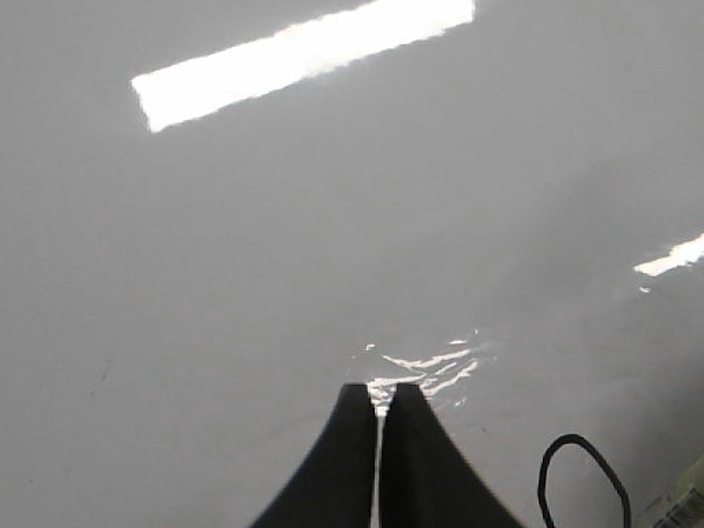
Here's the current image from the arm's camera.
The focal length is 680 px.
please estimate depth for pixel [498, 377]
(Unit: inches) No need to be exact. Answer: 11 inches
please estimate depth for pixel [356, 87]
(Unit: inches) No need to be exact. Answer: 13 inches
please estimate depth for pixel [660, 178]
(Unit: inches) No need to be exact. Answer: 13 inches
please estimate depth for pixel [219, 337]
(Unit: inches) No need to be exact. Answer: 11 inches
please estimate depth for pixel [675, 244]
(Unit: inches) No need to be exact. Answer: 12 inches
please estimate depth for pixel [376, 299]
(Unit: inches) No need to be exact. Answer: 11 inches
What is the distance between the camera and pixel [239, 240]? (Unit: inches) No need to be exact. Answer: 11 inches
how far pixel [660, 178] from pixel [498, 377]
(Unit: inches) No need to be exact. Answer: 5 inches
